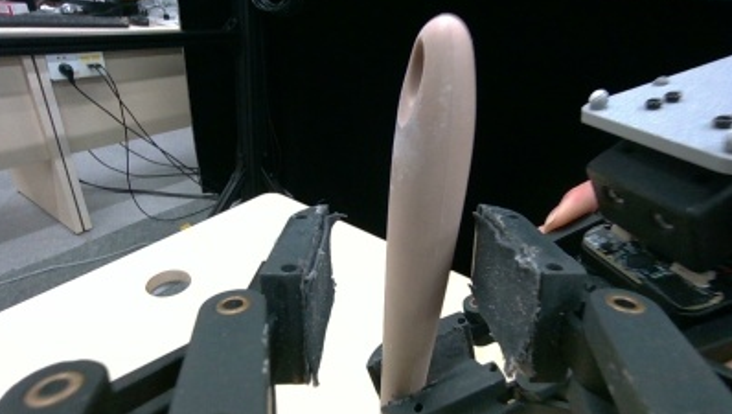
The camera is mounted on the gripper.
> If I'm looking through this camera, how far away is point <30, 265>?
The depth is 53.1 inches.
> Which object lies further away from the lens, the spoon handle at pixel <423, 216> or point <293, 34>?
point <293, 34>
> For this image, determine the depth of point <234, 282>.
19.1 inches, roughly.
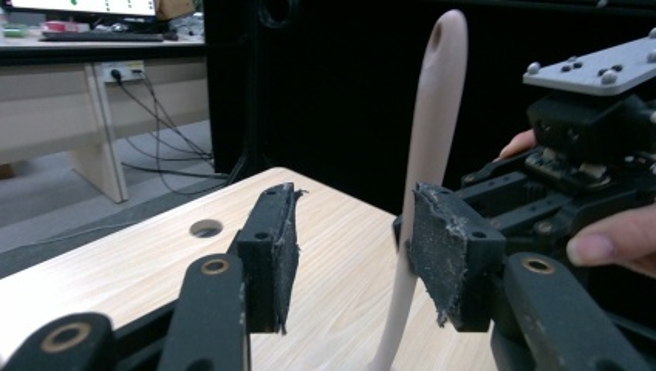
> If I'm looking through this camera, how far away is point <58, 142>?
The depth is 52.3 inches.
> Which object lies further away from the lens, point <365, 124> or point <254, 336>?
point <365, 124>
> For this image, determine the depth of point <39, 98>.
48.2 inches, roughly.
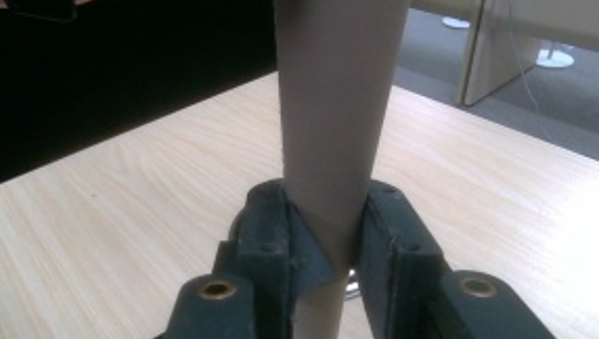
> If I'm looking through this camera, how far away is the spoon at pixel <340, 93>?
The depth is 2.6 inches.
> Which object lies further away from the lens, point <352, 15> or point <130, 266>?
point <130, 266>
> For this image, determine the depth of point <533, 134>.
67.9 inches, roughly.
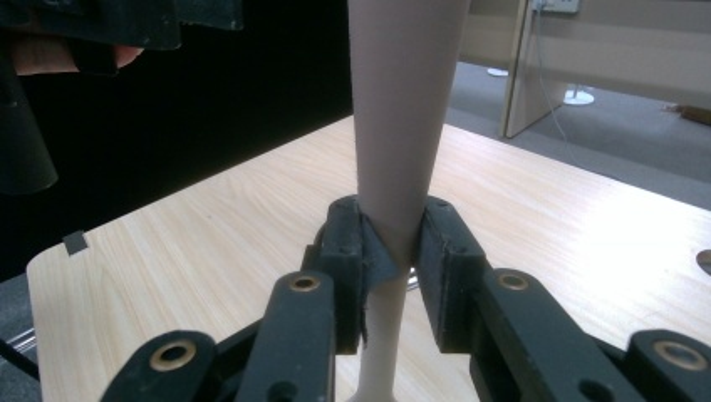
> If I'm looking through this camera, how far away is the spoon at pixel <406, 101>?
The depth is 2.4 inches.
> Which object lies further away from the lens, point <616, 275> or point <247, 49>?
point <247, 49>
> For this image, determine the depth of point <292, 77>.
43.8 inches, roughly.
